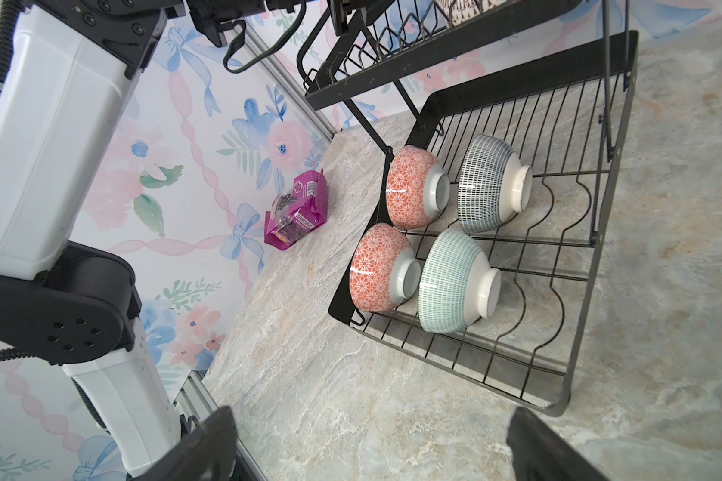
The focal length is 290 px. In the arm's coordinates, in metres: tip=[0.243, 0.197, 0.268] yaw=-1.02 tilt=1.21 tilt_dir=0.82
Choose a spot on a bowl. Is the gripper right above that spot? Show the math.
Bowl: at (386, 267)
Where the gripper would land: (539, 475)
Offset right in the image ≈ -0.093 m
Offset up in the image ≈ 0.192 m
Image right, in the arm's axes = (cos(yaw), sin(yaw)) = (cos(-1.02), sin(-1.02)) = (0.523, -0.852)
Image up, in the arm's axes = (-sin(yaw), cos(yaw)) = (0.852, 0.523)
Move = offset right * image right + offset up * image up = -0.093 * (0.523, -0.852) + 0.192 * (0.852, 0.523) = (0.115, 0.180) m
Target = tip + move = (0.243, 0.197) + (0.115, 0.180) = (0.358, 0.377) m
Distance to move = sqrt(0.115^2 + 0.180^2) = 0.214 m
Lined up (within 0.02 m)? 0.214 >= 0.02, so no
